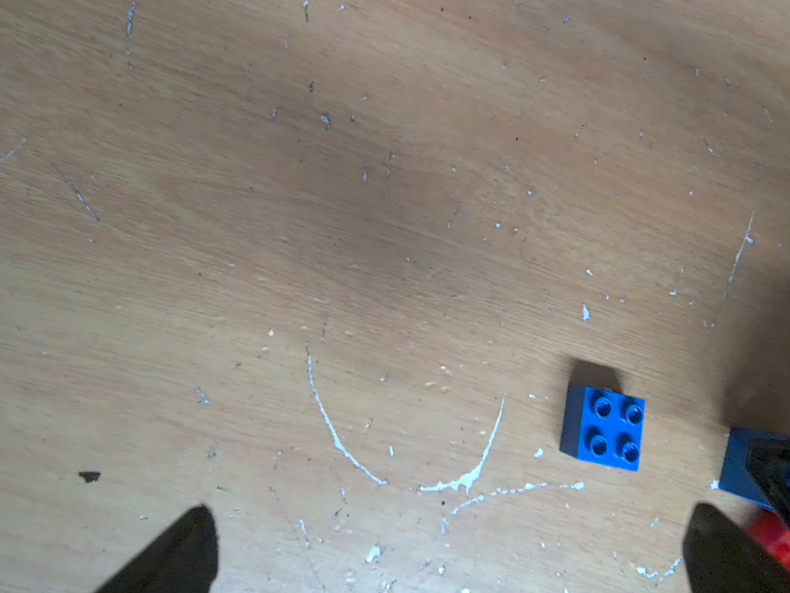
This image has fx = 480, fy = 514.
- the dark blue brick located at <605, 416> from gripper fingertips (cm): 15.4
